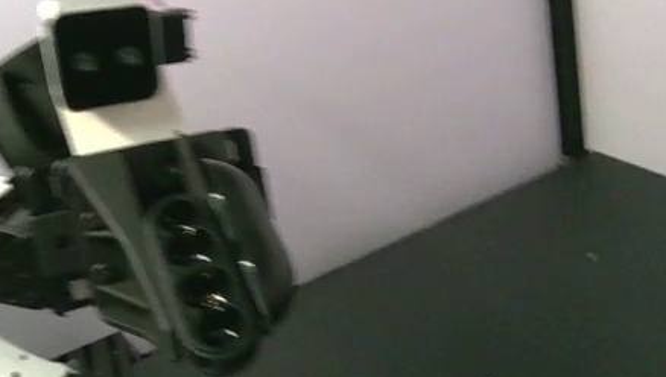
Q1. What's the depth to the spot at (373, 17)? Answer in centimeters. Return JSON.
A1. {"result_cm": 84.5}

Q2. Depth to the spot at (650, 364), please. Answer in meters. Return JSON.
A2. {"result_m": 0.600}

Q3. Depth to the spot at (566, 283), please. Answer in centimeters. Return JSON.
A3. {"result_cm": 72.7}

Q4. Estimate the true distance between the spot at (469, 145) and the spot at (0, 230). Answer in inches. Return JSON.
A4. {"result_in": 29.0}

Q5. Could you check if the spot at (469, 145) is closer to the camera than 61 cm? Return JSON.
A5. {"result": false}

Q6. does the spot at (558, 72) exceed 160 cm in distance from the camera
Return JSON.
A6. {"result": false}

